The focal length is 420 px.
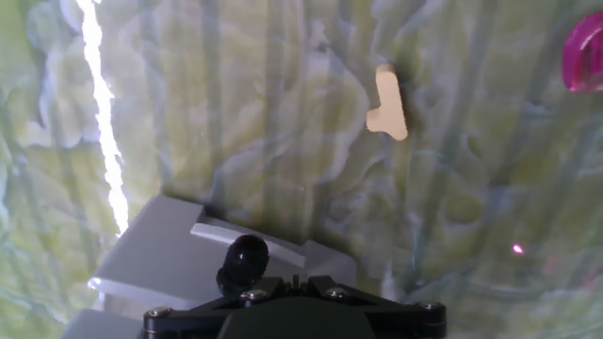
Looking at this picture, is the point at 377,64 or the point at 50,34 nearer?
the point at 377,64

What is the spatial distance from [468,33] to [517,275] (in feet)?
0.620

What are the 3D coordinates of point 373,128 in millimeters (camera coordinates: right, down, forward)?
(43, -23, 262)

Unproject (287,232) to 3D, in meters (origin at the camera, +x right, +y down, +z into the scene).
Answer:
(-0.013, 0.054, 0.344)

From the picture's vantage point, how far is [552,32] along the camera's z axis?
0.222 meters

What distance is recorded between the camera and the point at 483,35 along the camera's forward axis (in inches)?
9.06

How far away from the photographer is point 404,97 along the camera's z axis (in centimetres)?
25.9

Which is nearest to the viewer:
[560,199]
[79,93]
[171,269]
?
[171,269]

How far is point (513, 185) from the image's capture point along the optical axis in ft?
0.905

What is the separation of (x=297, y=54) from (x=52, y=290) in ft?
1.327

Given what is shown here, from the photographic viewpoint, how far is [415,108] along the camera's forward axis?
0.857 feet

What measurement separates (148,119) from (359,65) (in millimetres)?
158

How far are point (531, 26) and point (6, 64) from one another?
13.57 inches

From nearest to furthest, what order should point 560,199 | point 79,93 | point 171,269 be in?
point 171,269 < point 560,199 < point 79,93

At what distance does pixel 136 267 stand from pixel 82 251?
224 millimetres

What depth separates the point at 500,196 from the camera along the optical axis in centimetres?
28.3

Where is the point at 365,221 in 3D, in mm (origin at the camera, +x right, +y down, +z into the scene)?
(46, 42, 320)

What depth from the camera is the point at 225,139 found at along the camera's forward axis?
305mm

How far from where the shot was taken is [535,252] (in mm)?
303

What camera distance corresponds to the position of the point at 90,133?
0.329m

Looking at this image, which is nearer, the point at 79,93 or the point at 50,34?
the point at 50,34

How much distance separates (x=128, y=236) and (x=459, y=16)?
235mm

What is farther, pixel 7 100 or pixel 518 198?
pixel 7 100
